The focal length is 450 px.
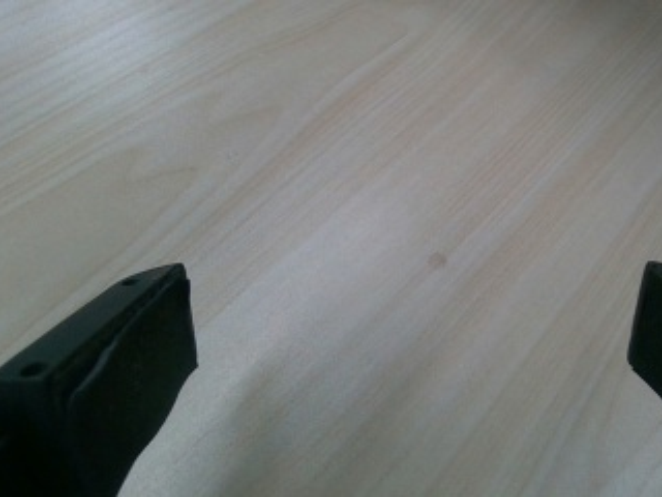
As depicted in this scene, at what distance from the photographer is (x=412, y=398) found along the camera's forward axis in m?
0.134

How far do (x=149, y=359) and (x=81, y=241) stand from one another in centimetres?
9.4

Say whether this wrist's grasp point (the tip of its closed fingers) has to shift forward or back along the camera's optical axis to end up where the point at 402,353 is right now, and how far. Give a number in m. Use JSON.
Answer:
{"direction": "forward", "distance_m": 0.028}

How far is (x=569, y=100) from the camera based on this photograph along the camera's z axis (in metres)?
0.184

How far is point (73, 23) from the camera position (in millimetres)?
191

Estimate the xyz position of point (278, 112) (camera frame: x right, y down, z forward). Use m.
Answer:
(-0.020, -0.053, 0.176)

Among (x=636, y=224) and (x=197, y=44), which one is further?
(x=197, y=44)

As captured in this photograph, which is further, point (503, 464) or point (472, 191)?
point (472, 191)

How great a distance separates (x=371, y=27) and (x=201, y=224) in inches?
4.58

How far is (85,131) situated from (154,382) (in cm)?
12.7

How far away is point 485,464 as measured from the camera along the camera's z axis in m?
0.127

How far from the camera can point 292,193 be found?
16.2cm

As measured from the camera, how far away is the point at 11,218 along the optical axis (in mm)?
155

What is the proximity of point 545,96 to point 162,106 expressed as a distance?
0.514 ft

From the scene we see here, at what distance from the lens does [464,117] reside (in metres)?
0.178

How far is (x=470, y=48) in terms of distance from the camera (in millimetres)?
194

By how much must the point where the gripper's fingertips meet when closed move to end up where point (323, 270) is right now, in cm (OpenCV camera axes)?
(-2.1, 0.1, 3.9)

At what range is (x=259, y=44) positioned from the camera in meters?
0.190

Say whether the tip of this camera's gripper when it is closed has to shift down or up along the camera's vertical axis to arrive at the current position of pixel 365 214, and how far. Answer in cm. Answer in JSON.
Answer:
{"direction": "up", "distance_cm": 1.9}

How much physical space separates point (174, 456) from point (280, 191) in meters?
0.089

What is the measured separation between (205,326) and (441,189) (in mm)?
95

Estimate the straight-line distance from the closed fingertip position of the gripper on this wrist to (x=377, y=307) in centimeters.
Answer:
3.7

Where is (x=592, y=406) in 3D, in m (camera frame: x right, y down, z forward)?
(0.082, 0.050, 0.134)

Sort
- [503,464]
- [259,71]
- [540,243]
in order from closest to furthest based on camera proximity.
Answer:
1. [503,464]
2. [540,243]
3. [259,71]

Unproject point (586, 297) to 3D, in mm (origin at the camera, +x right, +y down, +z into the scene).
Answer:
(89, 17, 149)

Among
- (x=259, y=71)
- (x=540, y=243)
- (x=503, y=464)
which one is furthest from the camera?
(x=259, y=71)
